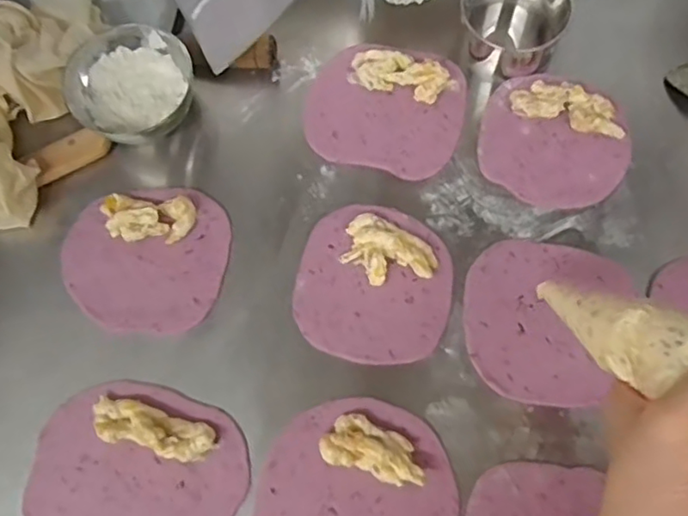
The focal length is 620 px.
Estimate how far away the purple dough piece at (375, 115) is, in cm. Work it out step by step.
Opposite edges: (303, 112), (465, 112)
Real size ≈ 14.9 cm
Size in the image = 465 − 303 = 162 px
Depth = focal length × real size / size in the image = 620 × 14.9 / 162 = 57.0 cm
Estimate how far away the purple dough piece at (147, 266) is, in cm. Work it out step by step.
Opposite edges: (60, 261), (228, 261)
Real size ≈ 14.6 cm
Size in the image = 228 − 60 = 168 px
Depth = focal length × real size / size in the image = 620 × 14.6 / 168 = 53.9 cm
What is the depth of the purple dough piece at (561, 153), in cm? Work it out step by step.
Opposite edges: (477, 145), (631, 145)
Real size ≈ 14.0 cm
Size in the image = 631 − 477 = 154 px
Depth = focal length × real size / size in the image = 620 × 14.0 / 154 = 56.4 cm
